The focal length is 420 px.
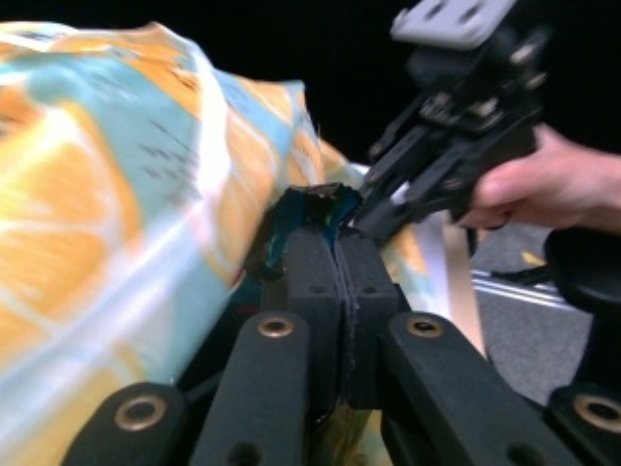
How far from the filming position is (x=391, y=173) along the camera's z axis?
253 mm

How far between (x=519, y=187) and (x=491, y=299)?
43.52 inches

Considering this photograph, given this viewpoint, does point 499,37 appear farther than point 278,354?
Yes

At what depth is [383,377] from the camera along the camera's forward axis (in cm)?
7.7

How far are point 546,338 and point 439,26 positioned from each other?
45.99 inches

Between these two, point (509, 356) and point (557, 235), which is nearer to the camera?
point (557, 235)

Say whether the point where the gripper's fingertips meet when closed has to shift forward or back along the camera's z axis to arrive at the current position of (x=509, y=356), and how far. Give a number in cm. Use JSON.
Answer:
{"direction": "forward", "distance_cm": 99.5}

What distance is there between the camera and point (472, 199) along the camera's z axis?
0.233 metres

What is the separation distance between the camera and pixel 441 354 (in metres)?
0.065

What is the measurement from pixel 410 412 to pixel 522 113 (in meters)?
0.208

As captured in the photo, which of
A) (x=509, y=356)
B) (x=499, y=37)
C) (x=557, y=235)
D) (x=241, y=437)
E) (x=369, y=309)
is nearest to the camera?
(x=241, y=437)

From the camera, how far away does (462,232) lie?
36.1cm

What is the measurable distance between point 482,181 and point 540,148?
4.2 centimetres

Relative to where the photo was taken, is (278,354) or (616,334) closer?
(278,354)

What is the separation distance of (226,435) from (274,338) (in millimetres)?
20

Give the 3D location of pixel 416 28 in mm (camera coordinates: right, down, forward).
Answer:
(57, -111, 232)

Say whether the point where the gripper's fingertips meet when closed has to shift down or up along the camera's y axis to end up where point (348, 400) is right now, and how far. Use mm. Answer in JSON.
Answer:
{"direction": "down", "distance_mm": 25}

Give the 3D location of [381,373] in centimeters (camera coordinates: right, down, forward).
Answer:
(1.3, 2.6, 7.9)

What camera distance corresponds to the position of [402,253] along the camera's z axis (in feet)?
0.722

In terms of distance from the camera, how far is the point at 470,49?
0.705ft

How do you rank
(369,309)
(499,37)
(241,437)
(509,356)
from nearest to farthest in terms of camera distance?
(241,437), (369,309), (499,37), (509,356)

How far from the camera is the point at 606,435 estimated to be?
52mm

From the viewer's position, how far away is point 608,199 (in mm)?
277

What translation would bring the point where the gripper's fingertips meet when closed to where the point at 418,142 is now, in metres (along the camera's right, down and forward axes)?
(0.061, -0.061, 0.142)

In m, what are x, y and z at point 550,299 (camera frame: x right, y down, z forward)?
(0.695, 0.195, 1.263)

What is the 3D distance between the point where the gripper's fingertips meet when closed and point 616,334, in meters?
0.341

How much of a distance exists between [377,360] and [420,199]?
15.8 cm
